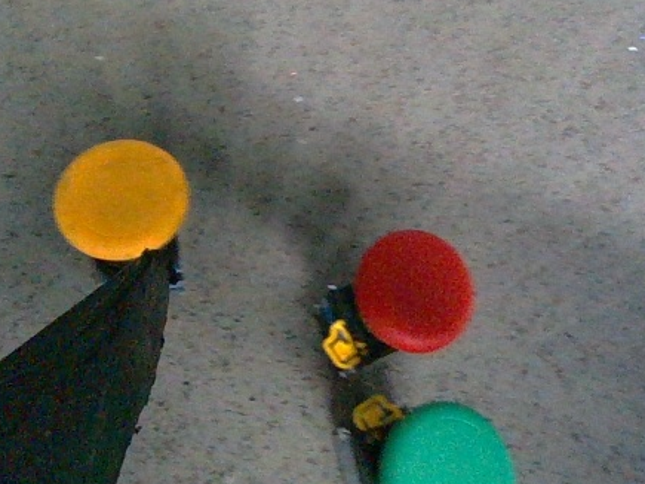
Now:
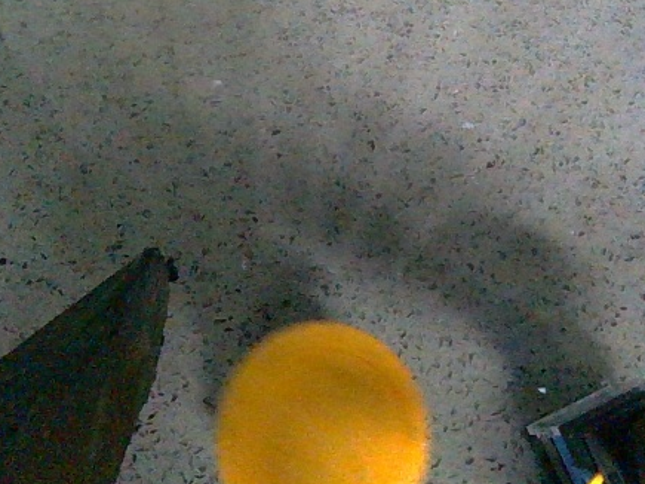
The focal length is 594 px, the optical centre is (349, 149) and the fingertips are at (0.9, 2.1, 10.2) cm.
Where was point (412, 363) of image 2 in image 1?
[236, 265]
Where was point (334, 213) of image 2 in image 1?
[187, 158]
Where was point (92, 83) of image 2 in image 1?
out of view
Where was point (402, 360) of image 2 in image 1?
[228, 263]
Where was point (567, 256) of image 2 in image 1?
[363, 195]
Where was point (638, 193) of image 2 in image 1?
[423, 154]
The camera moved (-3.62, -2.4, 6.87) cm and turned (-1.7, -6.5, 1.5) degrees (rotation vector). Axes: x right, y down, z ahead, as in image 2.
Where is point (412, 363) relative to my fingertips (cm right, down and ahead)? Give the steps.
In image 1: (236, 265)
Lens distortion: small
Without the rotation = (236, 265) rotated by (1.7, 6.5, -1.5) degrees = (308, 247)
Disparity in y = 247 - 363 = -116 px
Pixels from centre = 247 - 149 = 98 px
Depth = (focal length × move down - pixels from centre × move ahead) / disparity = (594 × (-2.4) - 98 × 6.87) / (-116) = (-1425.6 - 673.26) / (-116) = -2098.86 / (-116) = 18.1 cm
Right of the camera = (x - centre x) × depth / focal length = (412 - 349) × 18.1 / 594 = 1.9 cm
Down from the camera = (y - centre y) × depth / focal length = (363 - 149) × 18.1 / 594 = 6.5 cm
From the fingertips = (right, down, depth) - fingertips = (1.9, 6.5, 18.1) - (0.9, 2.1, 10.2) = (1.0, 4.4, 7.9) cm
Between the fingers? no
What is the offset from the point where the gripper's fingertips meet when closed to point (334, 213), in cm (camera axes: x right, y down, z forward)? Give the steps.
In image 1: (187, 158)
Lens distortion: small
Without the rotation = (187, 158) rotated by (1.7, 6.5, -1.5) degrees = (258, 144)
Disparity in x = 258 - 334 = -76 px
Pixels from centre = 258 - 349 = -91 px
Depth = (focal length × move right - pixels from centre × move ahead) / disparity = (594 × (-3.62) - (-91) × 6.87) / (-76) = (-2150.28 - (-625.17)) / (-76) = -1525.11 / (-76) = 20.1 cm
Right of the camera = (x - centre x) × depth / focal length = (334 - 349) × 20.1 / 594 = -0.5 cm
Down from the camera = (y - centre y) × depth / focal length = (213 - 149) × 20.1 / 594 = 2.2 cm
From the fingertips = (right, down, depth) - fingertips = (-0.5, 2.2, 20.1) - (0.9, 2.1, 10.2) = (-1.4, 0.1, 9.9) cm
Between the fingers? no
